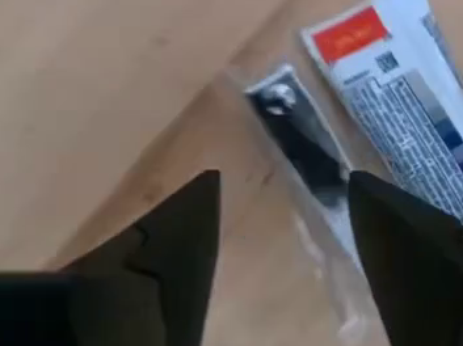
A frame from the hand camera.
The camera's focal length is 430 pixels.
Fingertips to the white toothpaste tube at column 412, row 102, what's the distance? Estimated at 4.3 cm.
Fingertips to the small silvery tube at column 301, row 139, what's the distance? Estimated at 2.0 cm.
